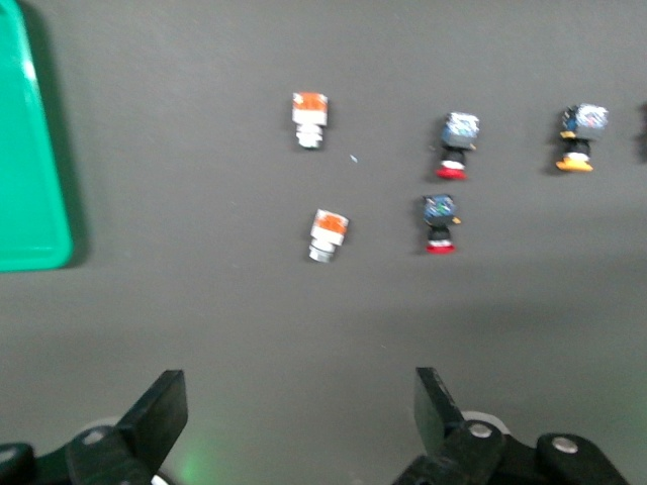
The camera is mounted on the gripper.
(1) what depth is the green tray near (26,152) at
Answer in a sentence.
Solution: From where the picture was taken, the green tray near (26,152) is about 49.8 centimetres away.
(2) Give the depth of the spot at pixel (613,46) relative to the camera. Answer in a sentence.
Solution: In this image, the depth of the spot at pixel (613,46) is roughly 48.2 centimetres.
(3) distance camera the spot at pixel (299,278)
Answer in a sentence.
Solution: The distance from the camera to the spot at pixel (299,278) is 55.0 centimetres.
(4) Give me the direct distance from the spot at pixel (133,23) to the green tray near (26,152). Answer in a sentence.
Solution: A string stretched from the spot at pixel (133,23) to the green tray near (26,152) would measure 21.4 centimetres.
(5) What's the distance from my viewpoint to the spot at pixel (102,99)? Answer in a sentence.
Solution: From where the picture was taken, the spot at pixel (102,99) is about 48.7 centimetres away.
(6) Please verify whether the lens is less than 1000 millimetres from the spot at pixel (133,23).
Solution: yes
